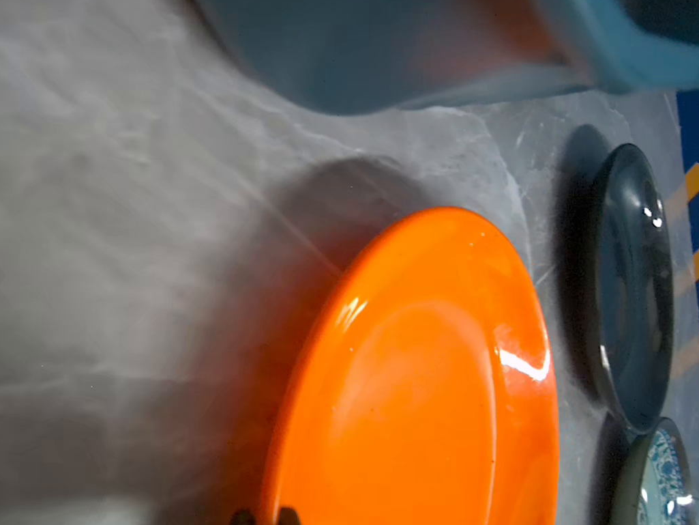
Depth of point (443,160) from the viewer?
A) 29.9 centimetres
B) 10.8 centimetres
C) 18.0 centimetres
C) 18.0 centimetres

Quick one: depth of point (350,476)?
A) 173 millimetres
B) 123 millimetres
B) 123 millimetres

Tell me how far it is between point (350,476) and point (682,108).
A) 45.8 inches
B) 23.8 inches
B) 23.8 inches

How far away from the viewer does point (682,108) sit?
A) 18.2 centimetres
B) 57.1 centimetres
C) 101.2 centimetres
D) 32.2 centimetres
B) 57.1 centimetres

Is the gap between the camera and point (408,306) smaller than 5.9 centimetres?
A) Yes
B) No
B) No

